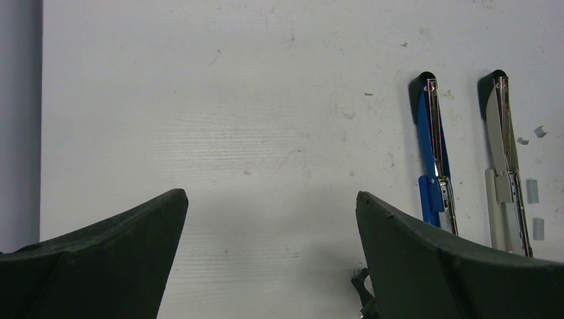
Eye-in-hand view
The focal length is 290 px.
distance from camera to pixel (171,230)? Reply in plain English. Measured from the camera, pixel (171,230) is 0.128 m away.
distance from camera to pixel (457,92)? Reply in plain English. Measured from the camera, pixel (457,92) is 0.414 m away.
distance from camera to pixel (269,273)? Reply in plain English. Measured from the camera, pixel (269,273) is 0.355 m away.
distance from camera to pixel (354,59)? Reply in plain English. Measured from the camera, pixel (354,59) is 0.388 m away.
distance from camera to pixel (369,139)? Reply in plain English. Measured from the camera, pixel (369,139) is 0.387 m away.
distance from camera to pixel (273,125)? Reply in plain English. Measured from the camera, pixel (273,125) is 0.364 m away.
what depth is pixel (163,88) at
Reply in plain English. The camera is separated from pixel (163,88) by 0.343 m.
So how far is pixel (369,139) from pixel (171,230)? Reply in plain English. The distance from pixel (369,139) to pixel (171,230) is 0.315 m.
